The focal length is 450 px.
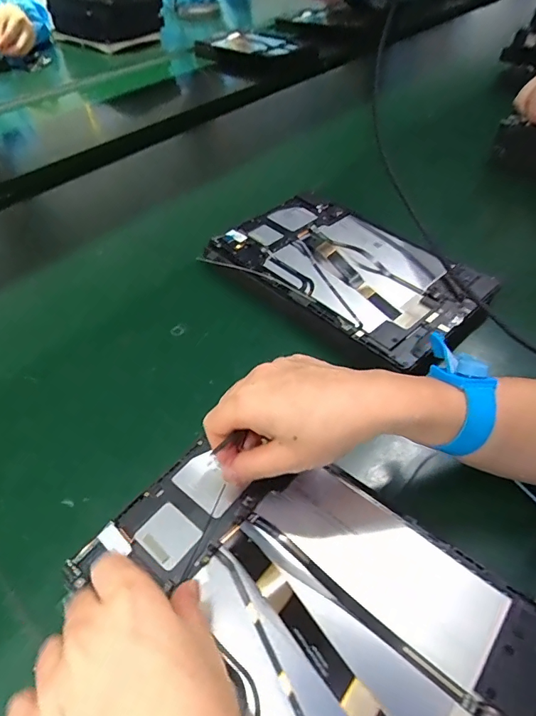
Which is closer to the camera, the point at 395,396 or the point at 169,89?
the point at 395,396

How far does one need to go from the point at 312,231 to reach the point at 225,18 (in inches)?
48.86

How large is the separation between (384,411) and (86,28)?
117.5 cm

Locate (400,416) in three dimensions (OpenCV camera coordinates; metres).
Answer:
(0.067, 0.029, 0.228)

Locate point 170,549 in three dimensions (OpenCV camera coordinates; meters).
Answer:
(-0.056, 0.110, 0.259)

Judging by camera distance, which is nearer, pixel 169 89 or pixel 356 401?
pixel 356 401

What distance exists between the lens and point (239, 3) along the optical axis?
131.1 cm

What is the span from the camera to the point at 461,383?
0.813 feet

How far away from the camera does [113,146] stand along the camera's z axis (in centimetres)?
64.3

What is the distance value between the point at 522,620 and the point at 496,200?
21.01 inches

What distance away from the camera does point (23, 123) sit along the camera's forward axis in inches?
46.99

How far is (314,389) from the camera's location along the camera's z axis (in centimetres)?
23.4

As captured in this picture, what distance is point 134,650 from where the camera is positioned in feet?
0.499

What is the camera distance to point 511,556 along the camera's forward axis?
293 millimetres

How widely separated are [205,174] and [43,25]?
1.539ft

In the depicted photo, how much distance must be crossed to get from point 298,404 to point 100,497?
0.165 meters

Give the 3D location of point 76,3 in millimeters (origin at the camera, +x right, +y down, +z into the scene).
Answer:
(-406, -751, 957)

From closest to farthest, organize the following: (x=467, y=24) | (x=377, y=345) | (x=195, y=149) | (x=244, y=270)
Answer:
(x=377, y=345)
(x=244, y=270)
(x=195, y=149)
(x=467, y=24)

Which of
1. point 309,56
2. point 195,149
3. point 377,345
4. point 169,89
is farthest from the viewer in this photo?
point 169,89

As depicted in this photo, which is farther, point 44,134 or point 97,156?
point 44,134

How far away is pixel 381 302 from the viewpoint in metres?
0.395

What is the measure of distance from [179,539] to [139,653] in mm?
112

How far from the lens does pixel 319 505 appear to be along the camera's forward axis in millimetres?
275
